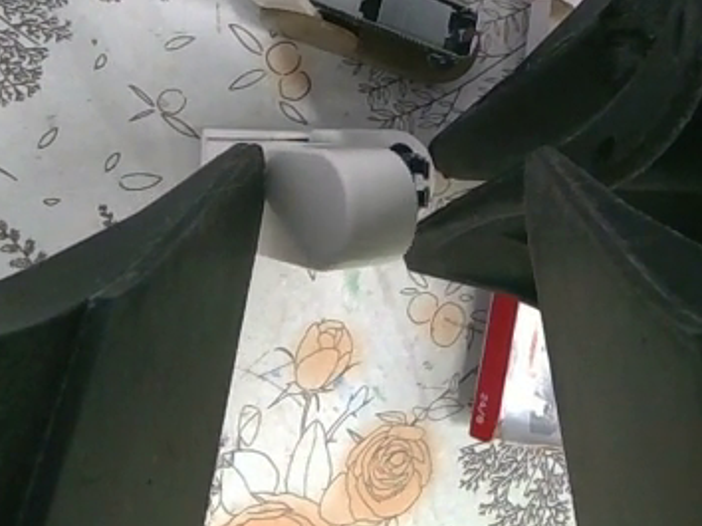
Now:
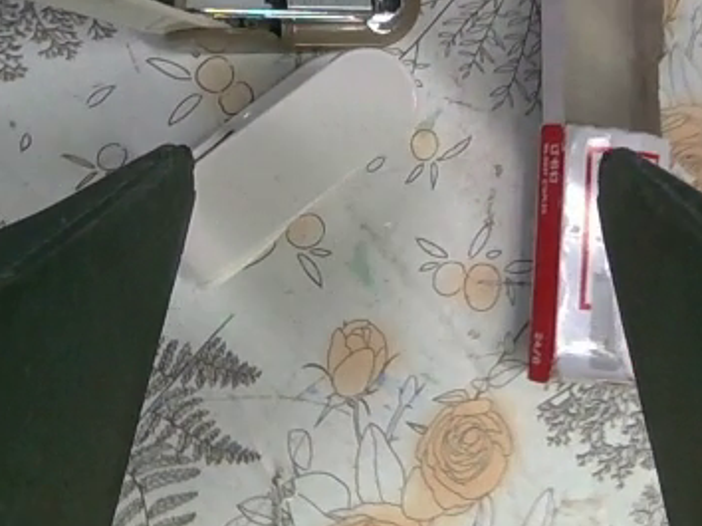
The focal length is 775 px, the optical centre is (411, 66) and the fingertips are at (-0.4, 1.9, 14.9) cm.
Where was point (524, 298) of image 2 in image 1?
[478, 346]
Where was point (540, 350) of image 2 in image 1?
[485, 410]
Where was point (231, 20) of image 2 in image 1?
[327, 16]
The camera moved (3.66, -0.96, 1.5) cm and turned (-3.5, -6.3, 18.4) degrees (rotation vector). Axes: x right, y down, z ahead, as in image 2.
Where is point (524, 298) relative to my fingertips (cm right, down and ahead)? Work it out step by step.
Match in image 1: (478, 346)
Lens distortion: small
Corrected for the turn = (478, 346) rotated by (3.5, 6.3, -18.4) degrees = (640, 251)
Parallax in x = 640 - 524 = 116 px
Pixels from centre = 640 - 411 = 229 px
Depth = (focal length * move right - pixels from centre * move ahead) / parallax = (775 * 3.66 - 229 * 1.5) / 116 = (2836.5 - 343.5) / 116 = 2493 / 116 = 21.5 cm
Right of the camera = (x - centre x) * depth / focal length = (524 - 411) * 21.5 / 775 = 3.1 cm
Down from the camera = (y - centre y) * depth / focal length = (298 - 66) * 21.5 / 775 = 6.4 cm
Offset = (right, down, depth) - fingertips = (3.1, 6.4, 21.5) - (-0.4, 1.9, 14.9) = (3.5, 4.5, 6.6) cm
Between the fingers? no
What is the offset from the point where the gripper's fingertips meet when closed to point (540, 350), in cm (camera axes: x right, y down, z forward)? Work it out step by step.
Match in image 1: (485, 410)
Lens distortion: small
Corrected for the turn = (485, 410) rotated by (3.5, 6.3, -18.4) degrees = (666, 309)
Parallax in x = 666 - 540 = 126 px
Pixels from centre = 666 - 411 = 255 px
Depth = (focal length * move right - pixels from centre * move ahead) / parallax = (775 * 3.66 - 255 * 1.5) / 126 = (2836.5 - 382.5) / 126 = 2454 / 126 = 19.5 cm
Right of the camera = (x - centre x) * depth / focal length = (540 - 411) * 19.5 / 775 = 3.2 cm
Down from the camera = (y - centre y) * depth / focal length = (350 - 66) * 19.5 / 775 = 7.1 cm
Offset = (right, down, depth) - fingertips = (3.2, 7.1, 19.5) - (-0.4, 1.9, 14.9) = (3.6, 5.2, 4.6) cm
Between the fingers? no
